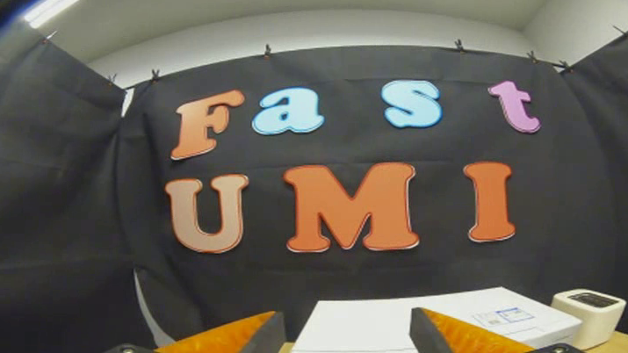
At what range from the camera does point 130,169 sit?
94.0 cm

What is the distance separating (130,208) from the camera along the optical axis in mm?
903

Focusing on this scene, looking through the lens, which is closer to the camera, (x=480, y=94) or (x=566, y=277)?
(x=566, y=277)

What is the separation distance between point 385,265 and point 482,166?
431mm

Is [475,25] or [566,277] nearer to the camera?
[566,277]

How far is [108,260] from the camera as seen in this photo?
76.3 centimetres

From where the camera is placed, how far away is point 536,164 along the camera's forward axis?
2.118ft

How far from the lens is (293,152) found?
0.855 metres

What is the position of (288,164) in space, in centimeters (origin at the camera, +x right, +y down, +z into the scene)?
(-7.7, -4.1, 84.7)

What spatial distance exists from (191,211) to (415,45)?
44.01 inches

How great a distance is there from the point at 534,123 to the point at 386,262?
2.272 feet

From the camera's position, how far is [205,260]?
818 mm

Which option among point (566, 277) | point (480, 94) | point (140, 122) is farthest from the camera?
point (140, 122)

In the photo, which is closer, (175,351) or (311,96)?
(175,351)

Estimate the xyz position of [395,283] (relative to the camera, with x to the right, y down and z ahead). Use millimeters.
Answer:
(222, 329, 690)

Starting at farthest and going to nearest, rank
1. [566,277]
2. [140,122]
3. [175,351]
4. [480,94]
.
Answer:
[140,122] → [480,94] → [566,277] → [175,351]

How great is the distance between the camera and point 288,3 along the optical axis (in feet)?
3.806

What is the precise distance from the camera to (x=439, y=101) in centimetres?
81.5

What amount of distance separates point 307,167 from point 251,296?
482 mm

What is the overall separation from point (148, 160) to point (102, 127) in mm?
277

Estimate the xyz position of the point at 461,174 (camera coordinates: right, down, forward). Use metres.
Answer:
(0.418, -0.015, 0.721)

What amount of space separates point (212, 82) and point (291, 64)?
12.19 inches

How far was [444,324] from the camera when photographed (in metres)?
0.107
